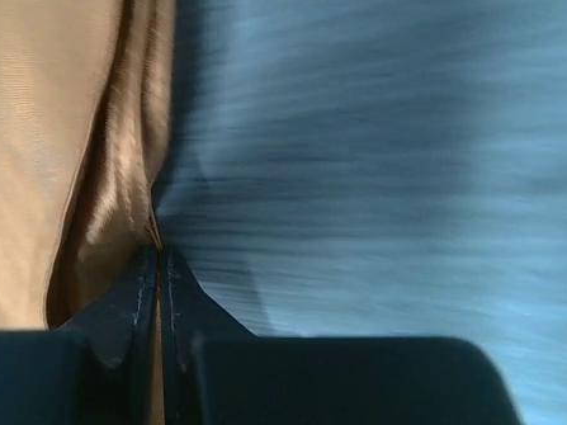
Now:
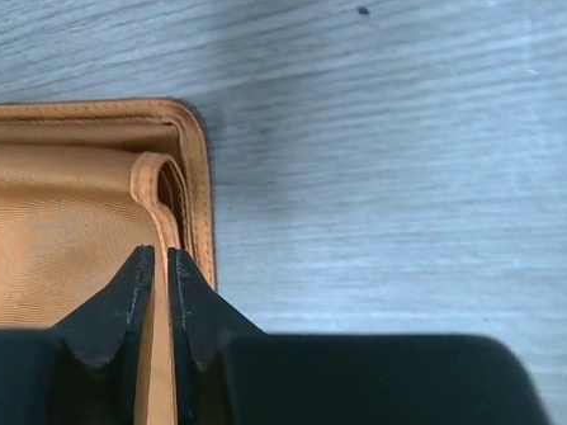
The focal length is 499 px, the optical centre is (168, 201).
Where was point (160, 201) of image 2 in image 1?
moved
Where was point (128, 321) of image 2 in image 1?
on the gripper
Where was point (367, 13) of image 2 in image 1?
out of view
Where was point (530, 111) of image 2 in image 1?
out of view
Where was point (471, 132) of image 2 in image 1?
out of view
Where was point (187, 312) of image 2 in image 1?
on the gripper
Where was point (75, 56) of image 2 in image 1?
out of view
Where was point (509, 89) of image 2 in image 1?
out of view
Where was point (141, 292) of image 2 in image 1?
on the gripper
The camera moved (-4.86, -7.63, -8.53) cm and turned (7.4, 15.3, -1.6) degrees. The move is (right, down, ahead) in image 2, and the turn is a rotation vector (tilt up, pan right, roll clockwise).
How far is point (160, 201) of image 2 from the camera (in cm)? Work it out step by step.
Same point in image 1: it moved, so can't triangulate
Depth: about 16.2 cm
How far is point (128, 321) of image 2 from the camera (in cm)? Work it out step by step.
Same point in image 1: it moves with the camera, so can't triangulate
Depth: about 9.1 cm
